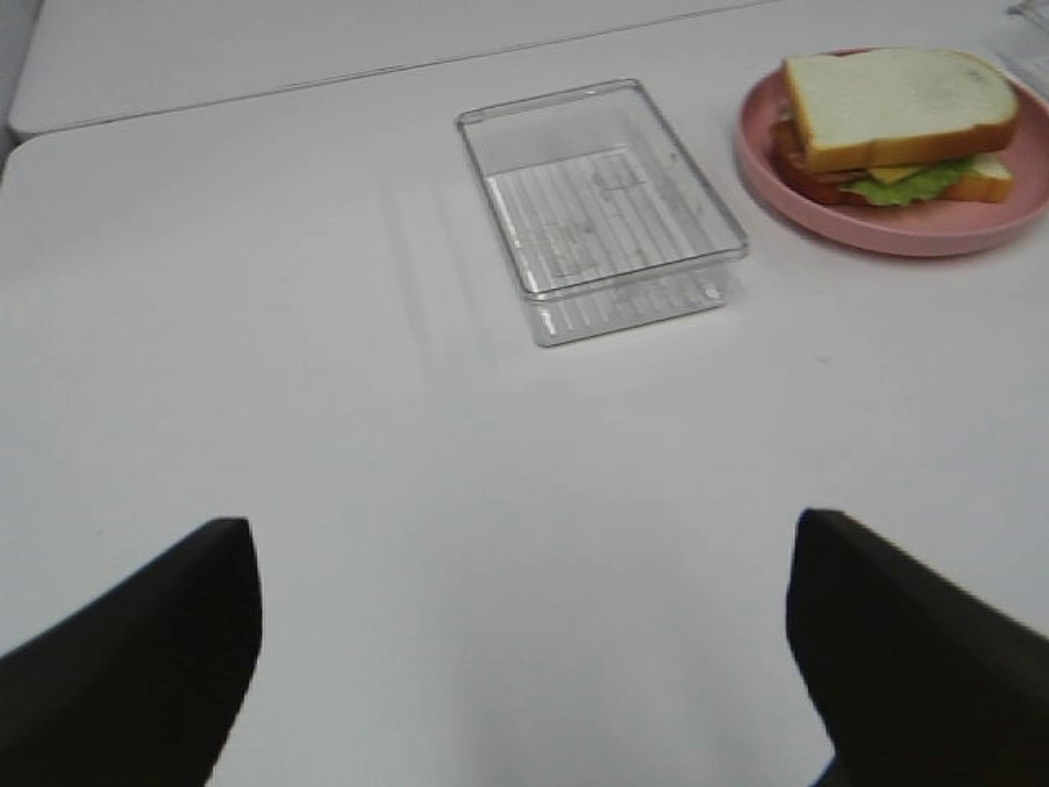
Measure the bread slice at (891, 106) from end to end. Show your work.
True span ~ 13.3 cm
Edges: (794, 115), (1015, 96)
Span in pixels = sqrt((1015 - 794)**2 + (115 - 96)**2) = 222 px
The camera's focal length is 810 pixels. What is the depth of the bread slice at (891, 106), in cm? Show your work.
Distance = focal length * true span / span in pixels = 810 * 13.3 / 222 = 48.5 cm
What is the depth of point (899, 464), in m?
0.411
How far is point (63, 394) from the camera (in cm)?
47.3
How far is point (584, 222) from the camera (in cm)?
54.8
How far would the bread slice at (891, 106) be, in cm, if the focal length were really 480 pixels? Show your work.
Distance = focal length * true span / span in pixels = 480 * 13.3 / 222 = 28.8 cm
